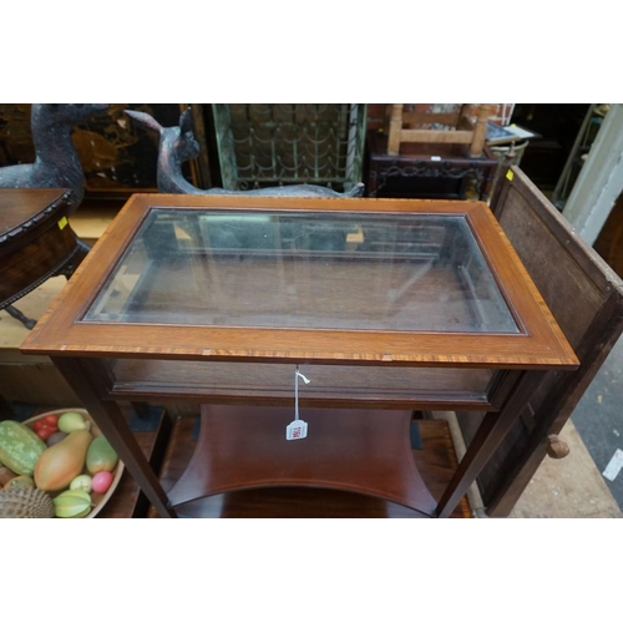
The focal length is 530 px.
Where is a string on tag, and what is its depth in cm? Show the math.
Position in the image: (298, 423)
Edge pixels: (295, 439), (298, 365)
Span in pixels = √((298 - 295)² + (439 - 365)²) = 74 px
Physical span ≈ 8.3 cm
Depth = focal length × physical span / span in pixels = 530 × 8.3 / 74 = 59.4 cm
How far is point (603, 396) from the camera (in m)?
1.09
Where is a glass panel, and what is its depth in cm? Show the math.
Position in the image: (305, 272)
Edge pixels: (115, 268), (492, 279)
Span in pixels = √((492 - 115)² + (279 - 268)²) = 377 px
Physical span ≈ 48.9 cm
Depth = focal length × physical span / span in pixels = 530 × 48.9 / 377 = 68.7 cm
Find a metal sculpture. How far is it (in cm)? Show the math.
Position in the image: (188, 148)
Edge pixels: (126, 111), (360, 196)
Span in pixels = √((360 - 126)² + (196 - 111)²) = 249 px
Physical span ≈ 44.7 cm
Depth = focal length × physical span / span in pixels = 530 × 44.7 / 249 = 95.1 cm
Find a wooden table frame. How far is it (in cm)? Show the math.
Position in the image: (294, 344)
Edge pixels: (29, 337), (567, 344)
Span in pixels = √((567 - 29)² + (344 - 337)²) = 538 px
Physical span ≈ 56.2 cm
Depth = focal length × physical span / span in pixels = 530 × 56.2 / 538 = 55.4 cm
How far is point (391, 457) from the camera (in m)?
0.81
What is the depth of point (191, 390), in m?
0.61
